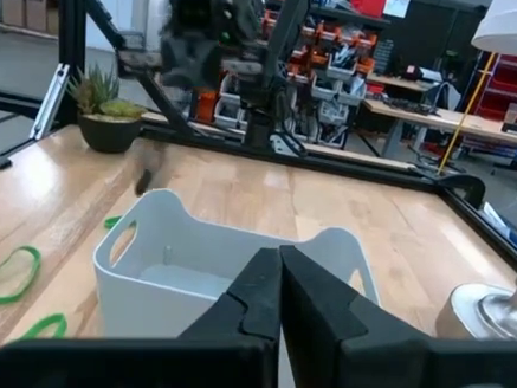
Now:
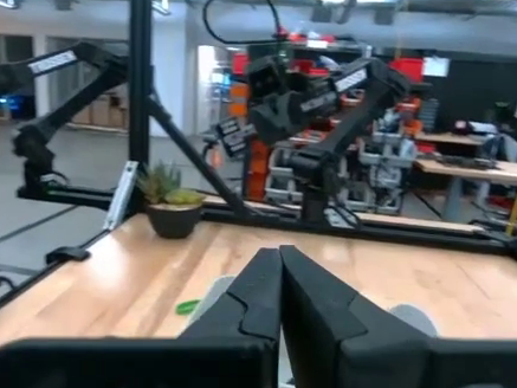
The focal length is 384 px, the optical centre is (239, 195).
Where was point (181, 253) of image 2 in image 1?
[115, 169]
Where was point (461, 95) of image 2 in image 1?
[416, 39]
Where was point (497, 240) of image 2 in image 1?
[427, 178]
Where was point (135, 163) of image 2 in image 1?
[66, 67]
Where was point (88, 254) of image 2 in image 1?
[8, 163]
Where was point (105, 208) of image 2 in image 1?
[33, 116]
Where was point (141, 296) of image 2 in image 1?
[67, 209]
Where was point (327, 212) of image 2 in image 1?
[272, 138]
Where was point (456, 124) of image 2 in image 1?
[406, 69]
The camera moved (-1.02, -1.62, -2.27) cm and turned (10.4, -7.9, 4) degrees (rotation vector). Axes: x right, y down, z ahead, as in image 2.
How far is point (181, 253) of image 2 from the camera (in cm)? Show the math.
In image 1: (115, 169)
Lens distortion: small
Corrected for the turn = (115, 169) rotated by (-10.4, 7.9, -4) degrees = (172, 245)
Shift in x = 172 - 181 = -9 px, too small to triangulate
Depth by eye ≈ 60.8 cm
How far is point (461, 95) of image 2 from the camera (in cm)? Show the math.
In image 1: (416, 39)
Lens distortion: small
Corrected for the turn = (416, 39) rotated by (-10.4, 7.9, -4) degrees = (462, 94)
Shift in x = 462 - 461 = 1 px, too small to triangulate
Depth by eye ≈ 362.0 cm
